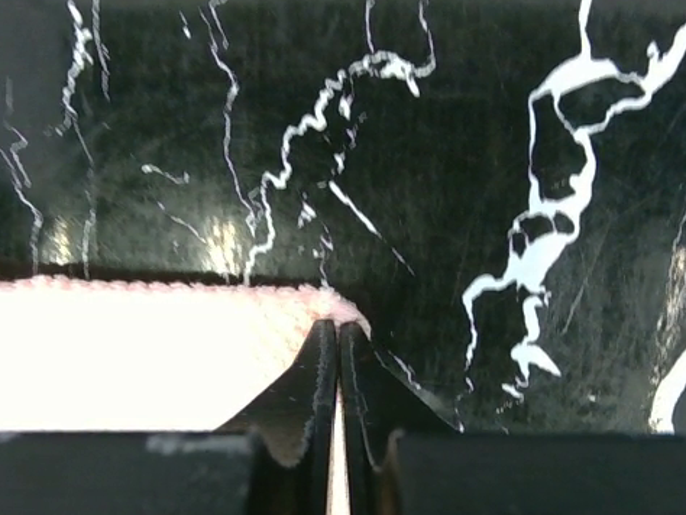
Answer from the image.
distance from camera to pixel column 19, row 203?
1: 8.3 centimetres 2: 4.3 centimetres 3: 2.2 centimetres 4: 16.3 centimetres
4
Camera distance of pixel column 67, row 154?
1: 15.8 centimetres 2: 5.8 centimetres 3: 9.5 centimetres 4: 26.2 centimetres
1
Quick one: depth of pixel column 578, row 301?
1: 25.4 centimetres 2: 14.5 centimetres
2
At what distance from the camera does pixel column 583, row 158 appear?
1: 19.9 centimetres 2: 13.8 centimetres
2
Say the depth of pixel column 272, row 123.
1: 14.8 centimetres 2: 8.5 centimetres
1
Please tell me the depth of pixel column 159, row 371 as seen from the camera.
1: 34.3 centimetres 2: 15.7 centimetres
2
